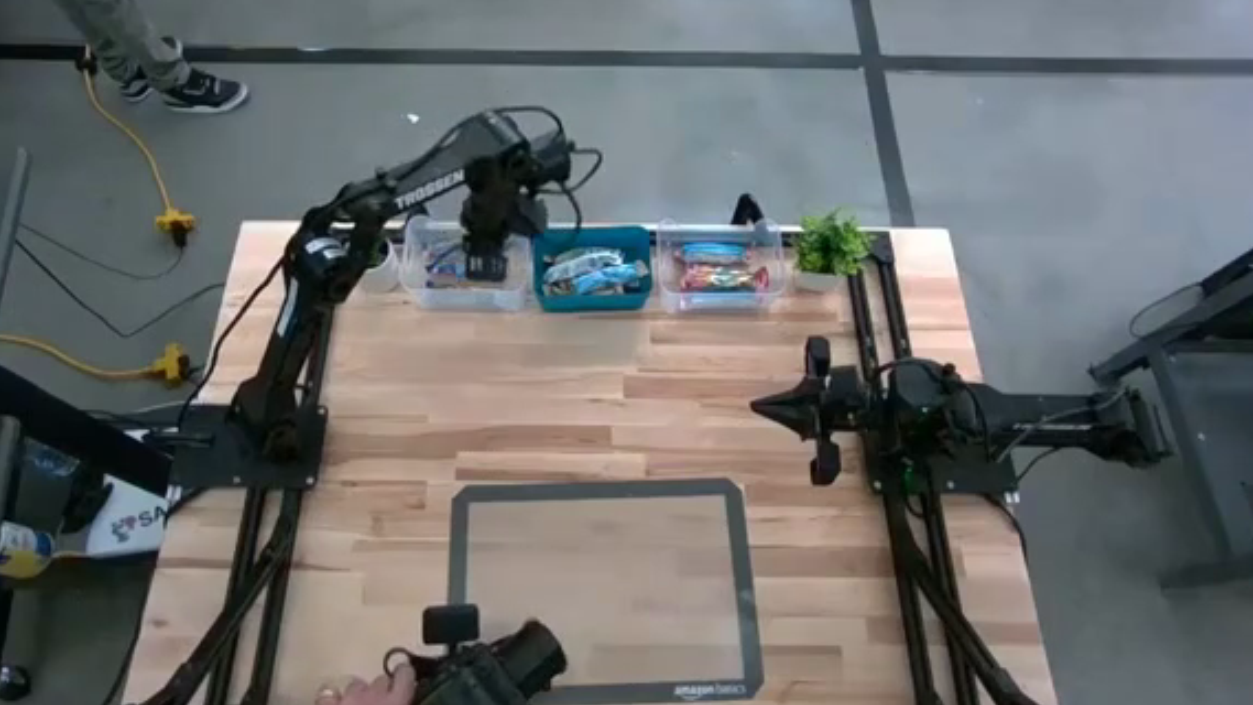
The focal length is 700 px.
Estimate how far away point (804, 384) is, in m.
0.886
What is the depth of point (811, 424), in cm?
87.2
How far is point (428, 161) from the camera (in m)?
0.800
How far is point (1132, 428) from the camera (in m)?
0.823
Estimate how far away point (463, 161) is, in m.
0.805
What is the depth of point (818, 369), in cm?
91.7
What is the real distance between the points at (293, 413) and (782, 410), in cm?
63.6
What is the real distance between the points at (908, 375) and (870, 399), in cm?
7.7
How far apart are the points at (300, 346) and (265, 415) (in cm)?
11.8
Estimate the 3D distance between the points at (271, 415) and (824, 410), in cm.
70.6
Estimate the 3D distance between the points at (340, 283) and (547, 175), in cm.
30.8
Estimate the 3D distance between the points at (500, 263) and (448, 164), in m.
0.199
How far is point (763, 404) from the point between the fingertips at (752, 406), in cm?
1.5
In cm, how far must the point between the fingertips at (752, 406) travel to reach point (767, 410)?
2.2
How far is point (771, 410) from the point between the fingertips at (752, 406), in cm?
2.7
